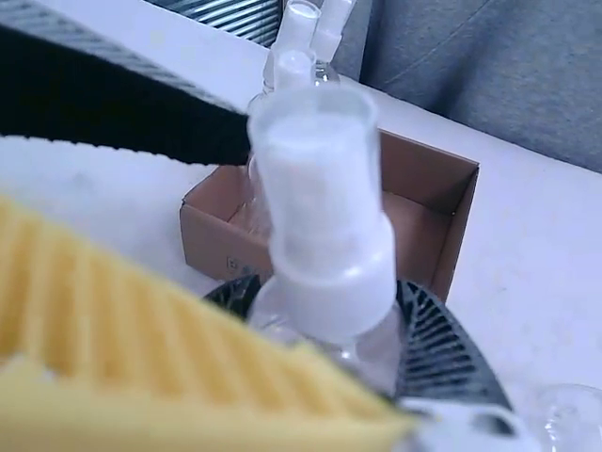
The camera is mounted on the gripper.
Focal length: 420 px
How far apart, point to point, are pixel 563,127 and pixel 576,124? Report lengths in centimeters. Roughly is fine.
1

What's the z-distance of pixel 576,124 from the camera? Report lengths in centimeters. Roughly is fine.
43

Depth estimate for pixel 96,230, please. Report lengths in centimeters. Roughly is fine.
31

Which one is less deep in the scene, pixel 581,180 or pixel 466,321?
pixel 466,321

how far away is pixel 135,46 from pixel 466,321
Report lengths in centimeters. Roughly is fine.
51

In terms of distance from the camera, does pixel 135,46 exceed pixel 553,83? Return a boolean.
true

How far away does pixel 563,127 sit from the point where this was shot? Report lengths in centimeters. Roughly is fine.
43

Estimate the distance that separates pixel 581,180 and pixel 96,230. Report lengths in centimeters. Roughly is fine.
46

